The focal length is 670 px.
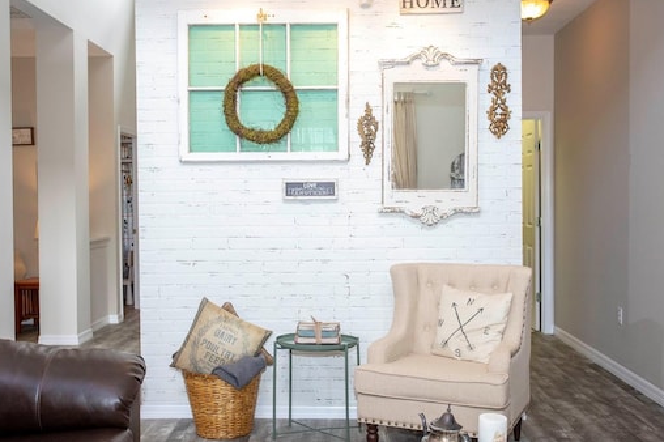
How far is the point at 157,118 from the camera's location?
377 centimetres

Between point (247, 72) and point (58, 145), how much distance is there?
2.92m

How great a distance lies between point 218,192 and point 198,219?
0.19 meters

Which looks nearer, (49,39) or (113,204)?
(49,39)

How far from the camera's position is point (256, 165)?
3.77 metres

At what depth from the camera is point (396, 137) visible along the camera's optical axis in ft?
12.3

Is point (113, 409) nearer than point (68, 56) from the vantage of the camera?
Yes

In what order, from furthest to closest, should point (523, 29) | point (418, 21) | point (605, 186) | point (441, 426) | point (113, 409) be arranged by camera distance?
point (523, 29), point (605, 186), point (418, 21), point (113, 409), point (441, 426)

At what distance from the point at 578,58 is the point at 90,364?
4.67 meters

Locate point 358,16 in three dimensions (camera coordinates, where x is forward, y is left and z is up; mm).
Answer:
(3733, -149, 1141)

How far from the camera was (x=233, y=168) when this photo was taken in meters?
3.78

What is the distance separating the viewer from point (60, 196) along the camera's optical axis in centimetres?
588

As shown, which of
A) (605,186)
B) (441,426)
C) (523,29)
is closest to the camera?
(441,426)

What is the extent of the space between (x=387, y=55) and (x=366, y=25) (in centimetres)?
20

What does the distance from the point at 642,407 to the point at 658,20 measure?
2346mm

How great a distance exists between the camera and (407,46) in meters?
3.74

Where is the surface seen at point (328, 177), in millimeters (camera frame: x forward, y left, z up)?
(3763, 18, 246)

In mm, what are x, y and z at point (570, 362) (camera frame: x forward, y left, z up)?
(5137, -1836, -1092)

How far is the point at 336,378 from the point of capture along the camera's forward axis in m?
3.81

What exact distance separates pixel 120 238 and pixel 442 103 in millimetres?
4469

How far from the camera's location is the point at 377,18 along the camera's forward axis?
3738 mm

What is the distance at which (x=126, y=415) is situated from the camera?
2.22 metres

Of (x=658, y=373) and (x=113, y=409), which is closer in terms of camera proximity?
(x=113, y=409)
